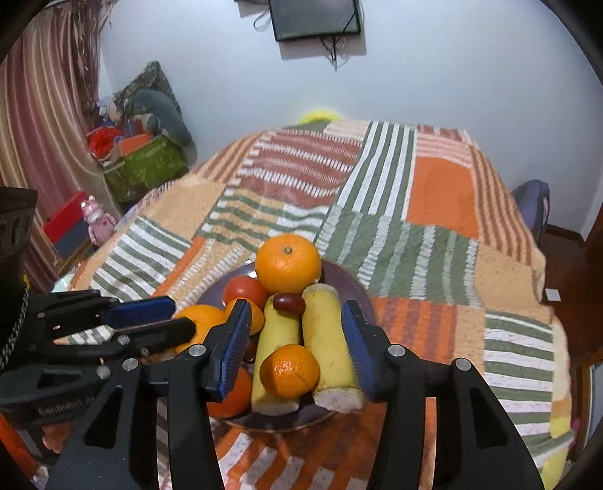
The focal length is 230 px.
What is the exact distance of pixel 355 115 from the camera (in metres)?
0.975

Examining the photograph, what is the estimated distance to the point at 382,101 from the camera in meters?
0.882

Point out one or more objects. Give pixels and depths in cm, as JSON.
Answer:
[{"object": "dark grape", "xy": [290, 303], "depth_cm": 18.5}, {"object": "small mandarin", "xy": [290, 371], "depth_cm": 12.2}, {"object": "patchwork striped cloth", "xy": [414, 241], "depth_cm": 26.1}]

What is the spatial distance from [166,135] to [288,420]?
1581 mm

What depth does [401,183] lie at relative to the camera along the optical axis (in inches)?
12.94

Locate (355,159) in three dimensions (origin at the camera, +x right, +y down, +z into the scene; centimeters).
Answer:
(10.9, -16.1, 38.5)

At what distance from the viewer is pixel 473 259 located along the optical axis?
0.239 meters

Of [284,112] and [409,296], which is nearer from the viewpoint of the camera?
[409,296]

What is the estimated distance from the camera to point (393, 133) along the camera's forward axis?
0.407m

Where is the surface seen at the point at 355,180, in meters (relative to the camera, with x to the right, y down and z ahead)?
(0.096, -0.110, 0.350)

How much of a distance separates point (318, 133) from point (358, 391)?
1.448 feet

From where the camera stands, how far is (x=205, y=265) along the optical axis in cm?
30.4

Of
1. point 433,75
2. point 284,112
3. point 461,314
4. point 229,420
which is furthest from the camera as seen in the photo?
point 284,112

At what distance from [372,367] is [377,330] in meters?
0.022

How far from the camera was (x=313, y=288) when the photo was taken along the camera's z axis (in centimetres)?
20.9

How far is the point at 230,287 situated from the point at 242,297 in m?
0.018

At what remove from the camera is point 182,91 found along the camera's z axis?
108.1 cm

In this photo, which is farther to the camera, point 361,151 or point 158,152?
point 158,152
